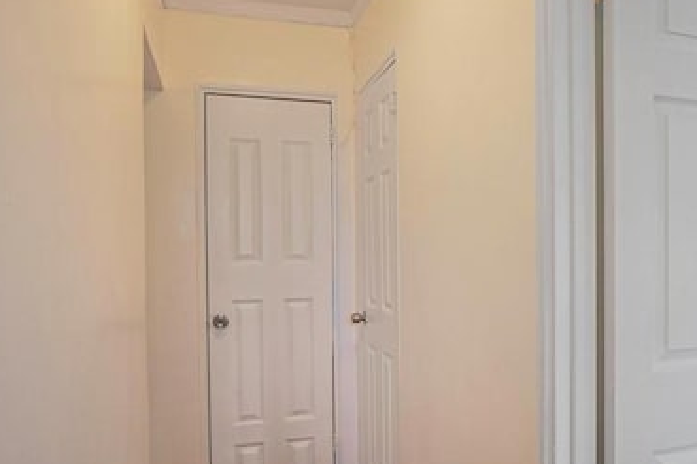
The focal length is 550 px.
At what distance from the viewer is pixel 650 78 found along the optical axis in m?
1.14

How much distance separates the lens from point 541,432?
3.75 feet

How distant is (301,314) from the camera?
113 inches

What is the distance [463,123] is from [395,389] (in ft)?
3.98

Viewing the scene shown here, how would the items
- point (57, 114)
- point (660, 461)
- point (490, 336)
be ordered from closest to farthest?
1. point (57, 114)
2. point (660, 461)
3. point (490, 336)

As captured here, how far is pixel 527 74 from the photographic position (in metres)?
1.23

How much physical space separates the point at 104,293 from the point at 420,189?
1.09m

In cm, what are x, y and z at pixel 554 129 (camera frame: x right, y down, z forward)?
(44, -22, 112)

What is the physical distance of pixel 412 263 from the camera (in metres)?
2.04

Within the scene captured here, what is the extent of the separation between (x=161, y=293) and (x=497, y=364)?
1.85 metres

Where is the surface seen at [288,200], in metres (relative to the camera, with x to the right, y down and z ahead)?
(-0.29, -0.15, 2.89)

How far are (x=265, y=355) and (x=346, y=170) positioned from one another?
1041 millimetres

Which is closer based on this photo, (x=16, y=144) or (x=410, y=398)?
(x=16, y=144)

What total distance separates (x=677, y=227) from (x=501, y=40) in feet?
2.05

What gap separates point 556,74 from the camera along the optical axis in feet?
3.70

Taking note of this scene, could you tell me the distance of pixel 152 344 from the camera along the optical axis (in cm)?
272

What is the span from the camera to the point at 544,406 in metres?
1.13

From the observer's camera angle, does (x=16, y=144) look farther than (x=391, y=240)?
No

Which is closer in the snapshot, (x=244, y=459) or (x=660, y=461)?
(x=660, y=461)

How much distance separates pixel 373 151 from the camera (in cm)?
259

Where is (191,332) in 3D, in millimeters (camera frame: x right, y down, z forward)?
(-736, 496, 2761)

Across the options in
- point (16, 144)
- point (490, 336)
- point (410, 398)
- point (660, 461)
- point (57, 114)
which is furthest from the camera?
point (410, 398)

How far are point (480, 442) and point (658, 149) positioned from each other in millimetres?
895
